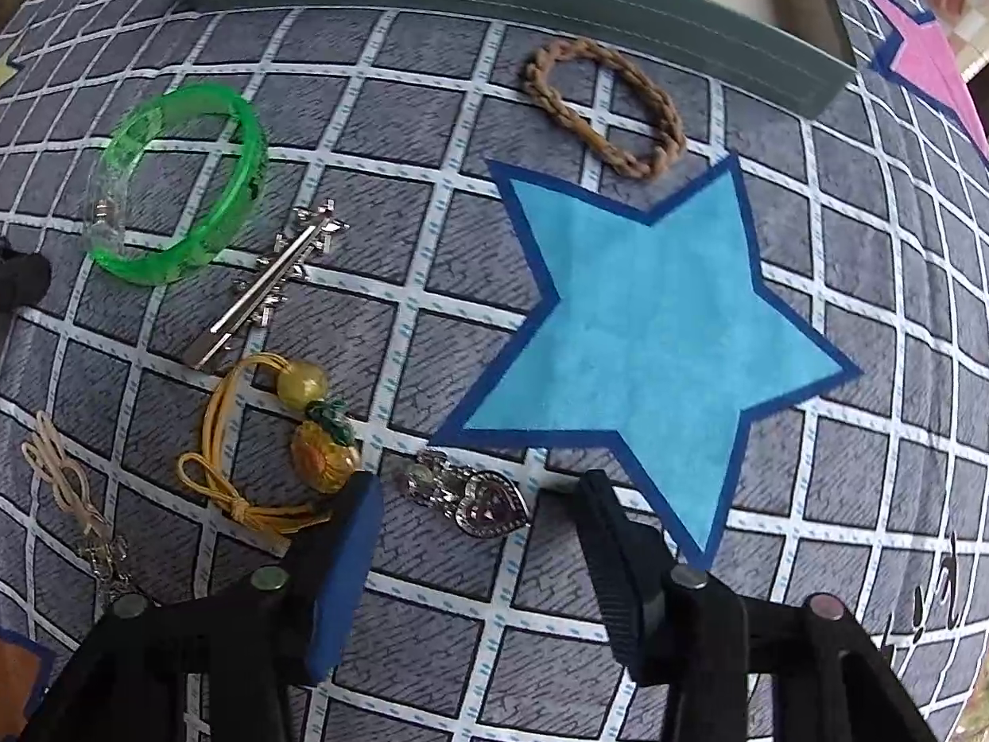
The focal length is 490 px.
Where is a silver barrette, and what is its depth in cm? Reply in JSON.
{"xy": [486, 506], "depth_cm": 12.4}
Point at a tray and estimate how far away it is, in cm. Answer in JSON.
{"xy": [760, 21], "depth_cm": 11.7}
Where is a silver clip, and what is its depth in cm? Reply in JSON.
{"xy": [252, 308], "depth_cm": 12.9}
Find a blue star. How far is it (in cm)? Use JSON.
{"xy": [654, 344], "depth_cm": 13.3}
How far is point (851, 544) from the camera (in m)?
0.120
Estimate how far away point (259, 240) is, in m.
0.140
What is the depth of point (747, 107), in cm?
14.8
